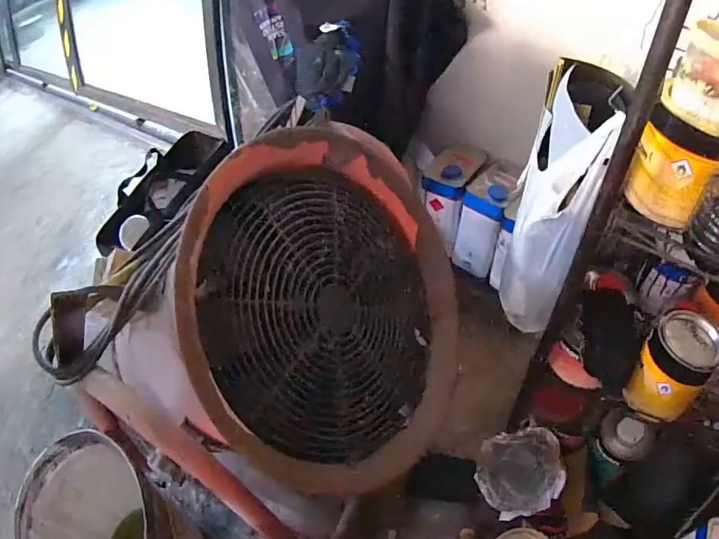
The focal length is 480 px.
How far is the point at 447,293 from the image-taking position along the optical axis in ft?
2.519

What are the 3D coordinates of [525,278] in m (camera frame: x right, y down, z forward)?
(0.202, 0.010, 0.560)

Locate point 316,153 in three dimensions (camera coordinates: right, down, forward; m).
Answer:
(-0.063, -0.155, 0.638)

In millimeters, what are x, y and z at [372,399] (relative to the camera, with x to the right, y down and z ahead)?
(13, 175, 639)

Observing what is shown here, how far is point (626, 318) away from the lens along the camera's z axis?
2.042ft

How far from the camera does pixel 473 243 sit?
111.3 centimetres

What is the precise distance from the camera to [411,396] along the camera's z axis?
0.684m

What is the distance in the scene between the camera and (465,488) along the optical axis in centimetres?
83.3

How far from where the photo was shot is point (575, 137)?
0.481 meters

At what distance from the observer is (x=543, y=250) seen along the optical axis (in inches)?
20.04

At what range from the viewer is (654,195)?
41.5 cm

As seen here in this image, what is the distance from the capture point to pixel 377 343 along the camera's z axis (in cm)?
66.6
